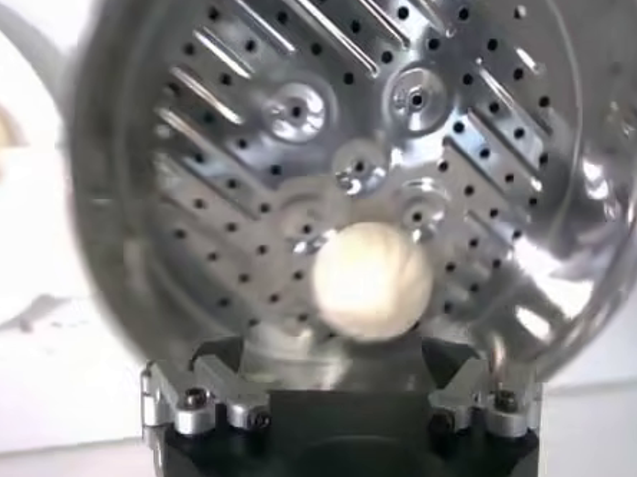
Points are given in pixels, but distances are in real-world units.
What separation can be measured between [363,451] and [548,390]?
1.620 ft

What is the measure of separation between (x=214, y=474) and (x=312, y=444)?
29mm

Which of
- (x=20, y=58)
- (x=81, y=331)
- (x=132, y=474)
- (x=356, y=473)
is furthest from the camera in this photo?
(x=132, y=474)

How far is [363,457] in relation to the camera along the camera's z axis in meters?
0.132

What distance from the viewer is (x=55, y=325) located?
1.554ft

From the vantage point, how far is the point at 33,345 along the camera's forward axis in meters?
0.479

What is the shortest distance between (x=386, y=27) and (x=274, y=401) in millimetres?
249

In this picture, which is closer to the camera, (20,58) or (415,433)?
(415,433)

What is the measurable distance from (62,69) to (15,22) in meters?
0.051

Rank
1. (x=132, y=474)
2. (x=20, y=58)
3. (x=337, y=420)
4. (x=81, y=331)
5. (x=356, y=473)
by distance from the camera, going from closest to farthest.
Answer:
(x=356, y=473) < (x=337, y=420) < (x=20, y=58) < (x=81, y=331) < (x=132, y=474)

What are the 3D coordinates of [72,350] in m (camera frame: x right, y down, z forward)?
(-0.258, 0.117, 0.488)

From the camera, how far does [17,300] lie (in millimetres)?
436

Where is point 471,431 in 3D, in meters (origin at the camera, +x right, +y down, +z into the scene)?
(0.047, 0.060, 0.146)

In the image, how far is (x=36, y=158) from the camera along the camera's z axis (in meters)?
0.402

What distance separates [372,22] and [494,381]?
0.775 ft

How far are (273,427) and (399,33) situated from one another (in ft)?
0.857

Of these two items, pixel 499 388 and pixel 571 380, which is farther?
pixel 571 380

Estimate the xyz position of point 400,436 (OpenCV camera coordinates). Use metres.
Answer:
(0.025, 0.059, 0.141)

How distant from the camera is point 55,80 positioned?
395 millimetres

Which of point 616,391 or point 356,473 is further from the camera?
point 616,391

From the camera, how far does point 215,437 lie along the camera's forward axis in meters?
0.139

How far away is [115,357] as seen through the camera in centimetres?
49.8

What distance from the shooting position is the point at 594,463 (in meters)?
0.444
